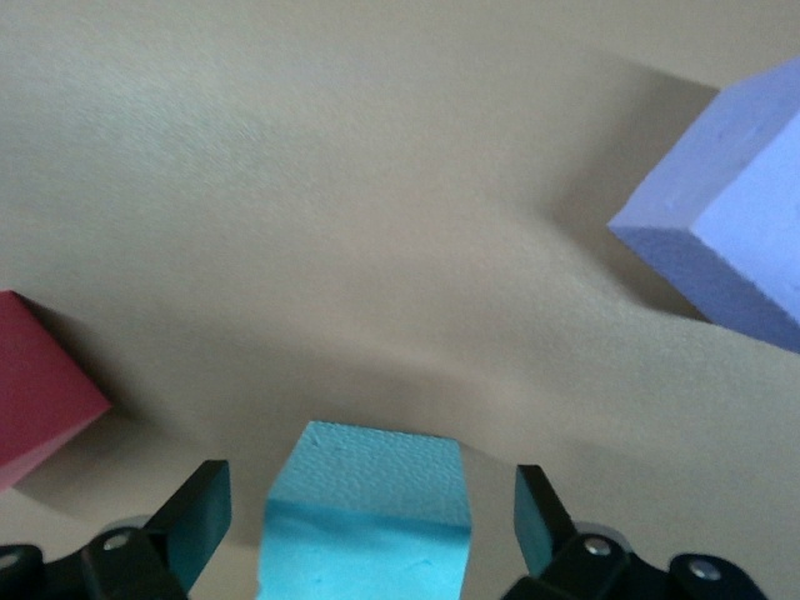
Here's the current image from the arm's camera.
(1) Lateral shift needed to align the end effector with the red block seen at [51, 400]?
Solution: left: 11.6 centimetres
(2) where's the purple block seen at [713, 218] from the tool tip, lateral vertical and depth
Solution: right: 8.6 centimetres / up: 8.7 centimetres / back: 3.9 centimetres
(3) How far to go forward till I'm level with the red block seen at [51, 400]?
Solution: approximately 1.0 centimetres
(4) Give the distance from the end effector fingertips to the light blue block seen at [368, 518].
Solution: approximately 2.9 centimetres
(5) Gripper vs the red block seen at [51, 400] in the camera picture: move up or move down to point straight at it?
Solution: up
